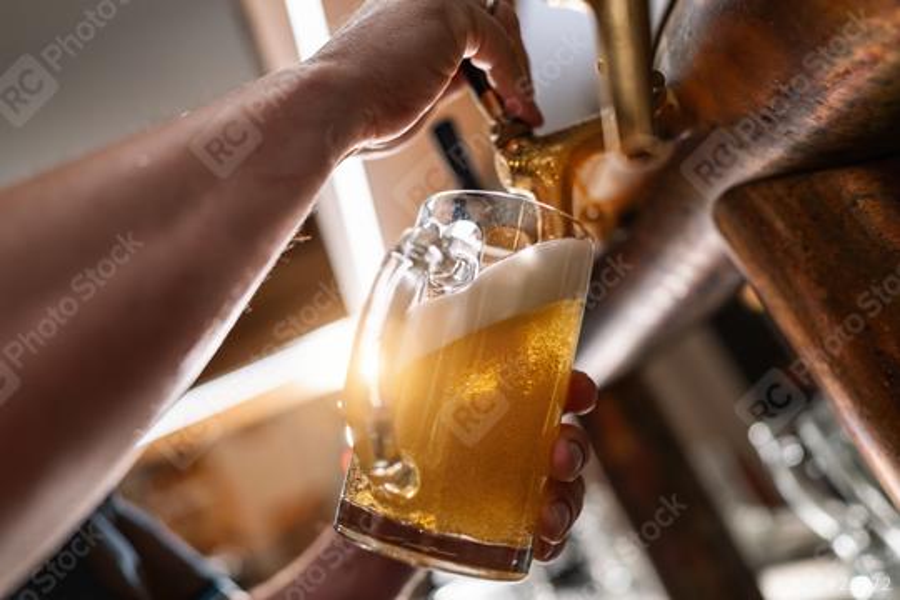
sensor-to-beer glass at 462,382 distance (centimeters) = 49.4
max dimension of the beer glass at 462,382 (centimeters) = 18.0
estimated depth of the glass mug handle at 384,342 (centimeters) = 43.2
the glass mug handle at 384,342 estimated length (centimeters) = 11.0
